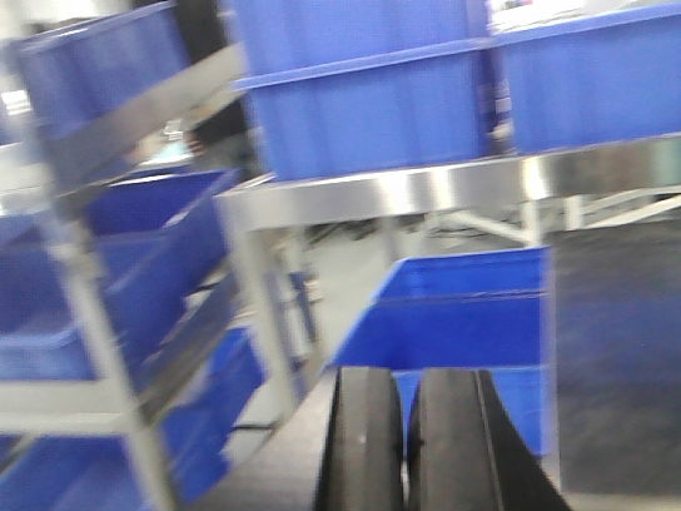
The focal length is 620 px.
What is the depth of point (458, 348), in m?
1.334
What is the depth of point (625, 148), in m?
0.767
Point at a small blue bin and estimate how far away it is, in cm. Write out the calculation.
Position in the image: (284, 34)
Opposite edges: (234, 37), (471, 37)
Span in pixels = 471 - 234 = 237 px
Real span ≈ 32.8 cm
Depth = focal length * real span / span in pixels = 620 * 32.8 / 237 = 85.8 cm
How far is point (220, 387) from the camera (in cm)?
149.6
